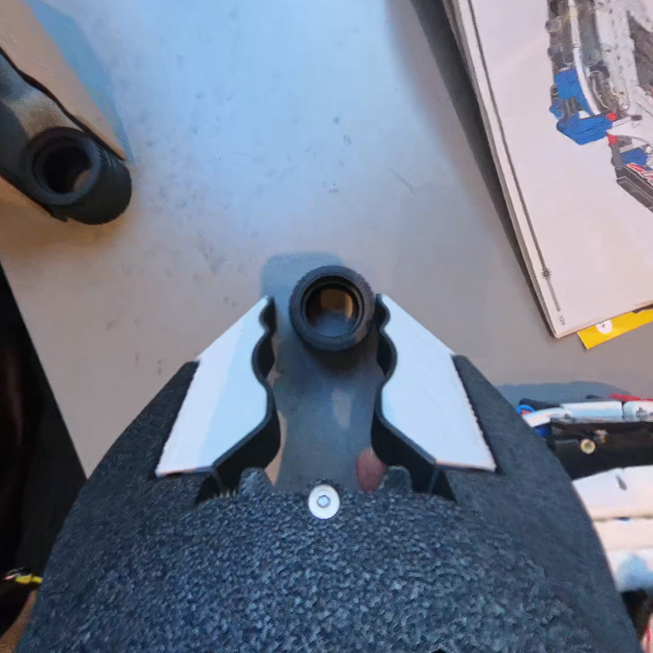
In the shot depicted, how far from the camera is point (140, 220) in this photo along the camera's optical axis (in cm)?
15.9

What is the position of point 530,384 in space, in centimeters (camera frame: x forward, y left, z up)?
(14.8, -11.0, -3.1)

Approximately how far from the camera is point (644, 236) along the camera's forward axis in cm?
15.0

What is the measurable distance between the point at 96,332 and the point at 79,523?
0.451 feet

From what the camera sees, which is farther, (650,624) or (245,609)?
(650,624)

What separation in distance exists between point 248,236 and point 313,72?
10.6 centimetres

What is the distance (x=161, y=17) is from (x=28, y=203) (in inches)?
5.47

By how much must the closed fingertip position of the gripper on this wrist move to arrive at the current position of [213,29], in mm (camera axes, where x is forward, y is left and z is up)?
(13, 68, 166)

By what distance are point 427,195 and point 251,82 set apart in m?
0.124

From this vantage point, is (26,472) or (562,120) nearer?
(562,120)

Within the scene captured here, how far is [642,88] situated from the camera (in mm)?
152

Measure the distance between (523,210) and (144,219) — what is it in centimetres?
21.2

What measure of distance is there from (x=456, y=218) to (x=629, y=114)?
0.360 ft

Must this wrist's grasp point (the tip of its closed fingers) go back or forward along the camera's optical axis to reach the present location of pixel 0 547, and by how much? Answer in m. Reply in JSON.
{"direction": "forward", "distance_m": 0.073}

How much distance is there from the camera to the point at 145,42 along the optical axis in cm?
16.7

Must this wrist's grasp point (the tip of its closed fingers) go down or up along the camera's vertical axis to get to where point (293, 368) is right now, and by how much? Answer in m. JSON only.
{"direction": "down", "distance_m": 0.037}

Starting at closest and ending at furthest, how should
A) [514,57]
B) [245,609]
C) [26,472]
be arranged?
1. [245,609]
2. [514,57]
3. [26,472]

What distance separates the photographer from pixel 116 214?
157 millimetres

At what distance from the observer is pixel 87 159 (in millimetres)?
153

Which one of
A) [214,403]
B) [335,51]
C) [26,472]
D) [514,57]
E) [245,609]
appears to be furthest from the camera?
[26,472]

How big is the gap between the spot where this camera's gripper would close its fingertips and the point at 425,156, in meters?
0.102

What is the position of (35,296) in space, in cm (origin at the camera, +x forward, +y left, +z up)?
(15.7, 16.7, 1.7)

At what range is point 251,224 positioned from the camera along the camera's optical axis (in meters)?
0.158

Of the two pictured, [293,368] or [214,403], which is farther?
[293,368]

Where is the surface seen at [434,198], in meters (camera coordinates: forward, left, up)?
(0.156, -0.062, 0.073)

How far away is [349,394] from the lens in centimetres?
15.0

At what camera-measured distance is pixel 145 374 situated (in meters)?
0.153
